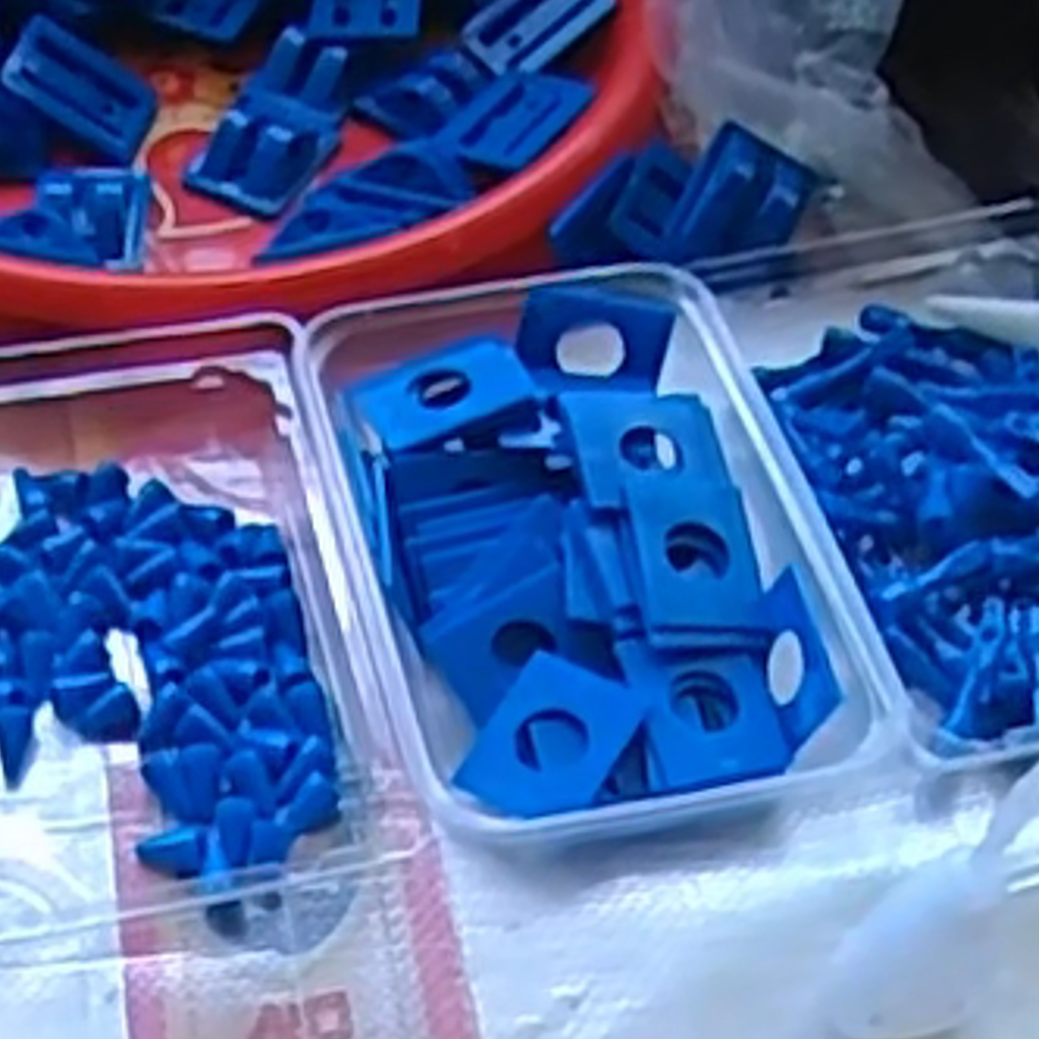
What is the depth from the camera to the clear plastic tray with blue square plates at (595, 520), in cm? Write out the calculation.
Edge pixels: (502, 283), (661, 830)
Real size across the view ≈ 14.1 cm
Size in pixels = √((661 − 502)² + (830 − 283)²) = 570 px
Focal length ≈ 1830 px
Distance from the camera = focal length × real size / size in pixels = 1830 × 14.1 / 570 = 45.3 cm
